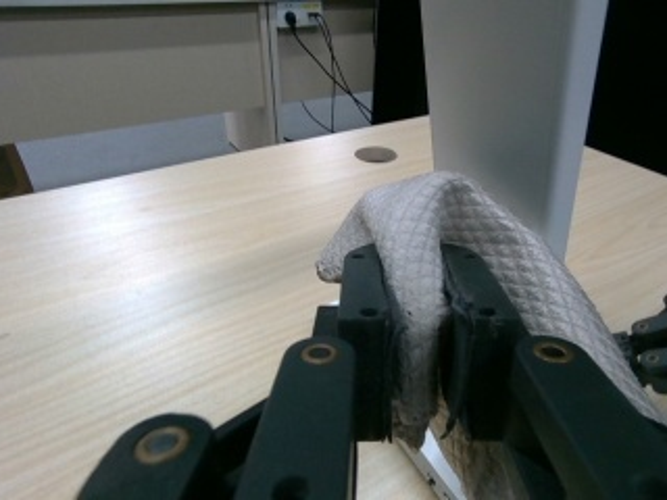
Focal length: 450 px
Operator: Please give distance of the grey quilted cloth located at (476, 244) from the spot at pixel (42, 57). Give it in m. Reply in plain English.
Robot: Around 1.621m, point to point.
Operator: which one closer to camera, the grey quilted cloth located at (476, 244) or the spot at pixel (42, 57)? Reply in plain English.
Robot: The grey quilted cloth located at (476, 244) is closer to the camera.
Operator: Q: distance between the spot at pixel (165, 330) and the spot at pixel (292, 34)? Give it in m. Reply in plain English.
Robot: Around 1.578m, point to point.
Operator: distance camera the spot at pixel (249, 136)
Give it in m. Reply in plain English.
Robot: Approximately 2.050m.
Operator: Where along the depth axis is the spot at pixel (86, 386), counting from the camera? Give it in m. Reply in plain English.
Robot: It's roughly 0.260m from the lens.
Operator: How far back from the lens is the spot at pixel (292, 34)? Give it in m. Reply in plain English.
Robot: The depth is 1.640m.
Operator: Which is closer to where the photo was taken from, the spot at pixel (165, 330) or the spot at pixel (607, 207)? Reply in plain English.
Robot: The closer one is the spot at pixel (165, 330).
